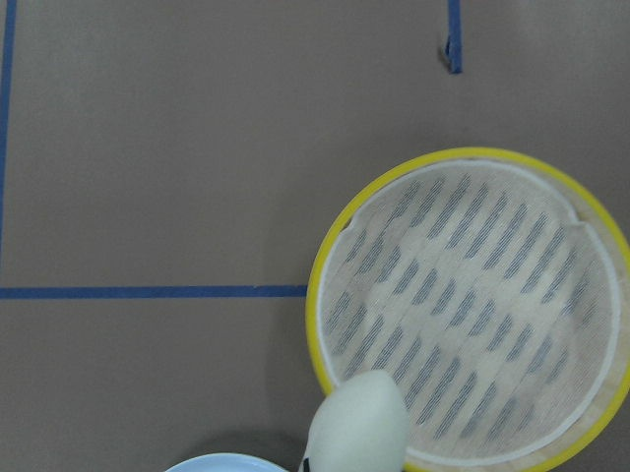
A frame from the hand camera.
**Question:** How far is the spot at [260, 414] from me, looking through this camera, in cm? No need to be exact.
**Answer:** Looks like 37 centimeters.

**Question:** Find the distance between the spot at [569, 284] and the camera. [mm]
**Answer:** Estimated at 336 millimeters.

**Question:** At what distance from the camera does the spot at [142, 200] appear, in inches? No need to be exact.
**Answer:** It's roughly 16 inches from the lens.

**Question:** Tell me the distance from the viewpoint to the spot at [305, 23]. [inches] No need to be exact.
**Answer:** Close to 16 inches.

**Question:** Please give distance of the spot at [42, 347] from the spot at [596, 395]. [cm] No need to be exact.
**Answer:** About 43 centimeters apart.

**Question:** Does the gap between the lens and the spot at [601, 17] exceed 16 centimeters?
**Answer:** yes

